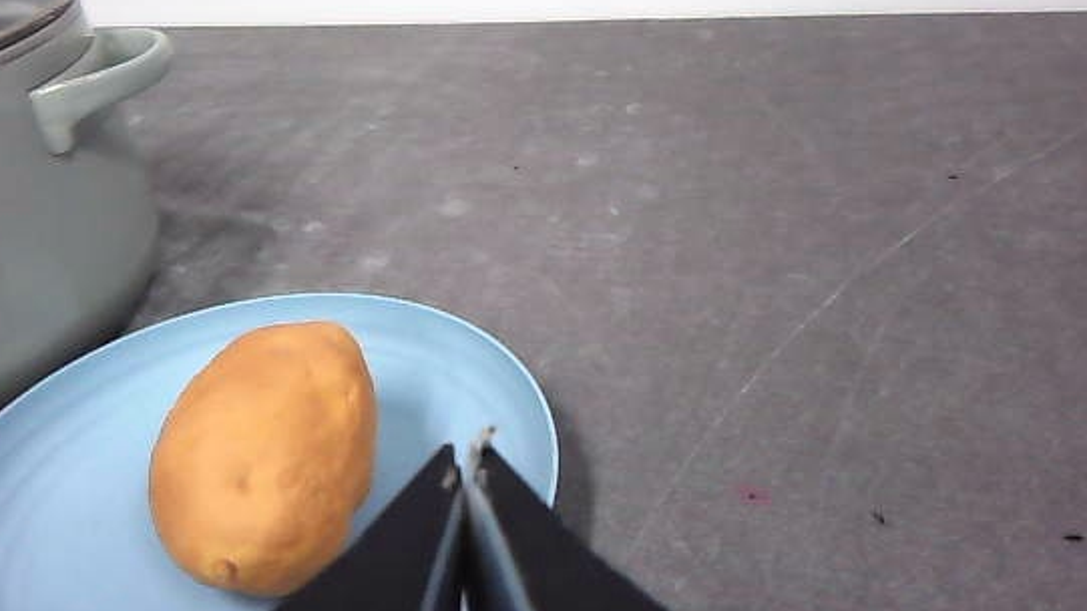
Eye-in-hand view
In reality, the potato is 6.4cm wide.
The z-distance from the camera to the plate is 30.8cm.
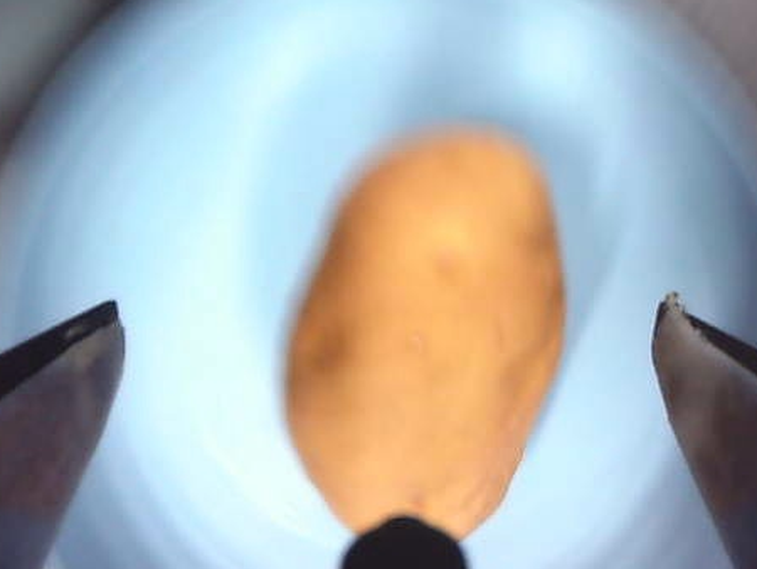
The z-distance from the camera to the plate is 22.0cm.
